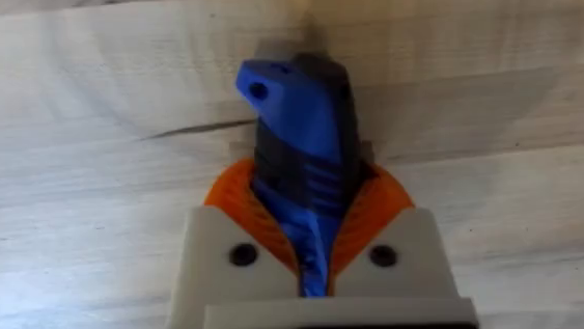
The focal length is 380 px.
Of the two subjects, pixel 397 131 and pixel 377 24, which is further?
pixel 397 131

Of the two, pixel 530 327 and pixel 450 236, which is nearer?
pixel 450 236

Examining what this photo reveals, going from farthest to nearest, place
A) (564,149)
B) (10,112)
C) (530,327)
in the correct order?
(530,327) > (564,149) > (10,112)

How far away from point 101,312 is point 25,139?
0.129m

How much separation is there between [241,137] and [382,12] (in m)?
0.090

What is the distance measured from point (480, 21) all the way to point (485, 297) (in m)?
0.196

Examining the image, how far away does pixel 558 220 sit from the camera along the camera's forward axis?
9.30 inches

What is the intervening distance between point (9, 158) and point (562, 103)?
28.6cm

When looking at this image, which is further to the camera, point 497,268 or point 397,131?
point 497,268

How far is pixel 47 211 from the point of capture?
0.698 feet

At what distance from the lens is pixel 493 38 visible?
17.1cm

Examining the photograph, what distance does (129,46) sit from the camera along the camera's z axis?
6.64 inches

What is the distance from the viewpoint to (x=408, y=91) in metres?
0.183

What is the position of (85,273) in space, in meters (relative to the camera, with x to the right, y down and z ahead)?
(-0.128, 0.068, 0.242)

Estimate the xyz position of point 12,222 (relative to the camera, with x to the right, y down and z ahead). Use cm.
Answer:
(-15.3, 3.2, 21.5)

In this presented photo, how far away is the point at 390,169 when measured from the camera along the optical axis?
206 millimetres

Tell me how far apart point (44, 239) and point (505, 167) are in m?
0.267

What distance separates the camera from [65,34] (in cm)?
16.6

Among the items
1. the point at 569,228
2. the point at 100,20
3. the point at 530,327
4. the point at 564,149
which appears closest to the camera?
the point at 100,20

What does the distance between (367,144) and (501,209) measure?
0.339 ft

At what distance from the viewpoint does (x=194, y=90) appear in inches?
7.07

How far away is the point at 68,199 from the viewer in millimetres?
210

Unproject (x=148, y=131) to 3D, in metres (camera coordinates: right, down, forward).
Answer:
(-0.071, -0.017, 0.193)
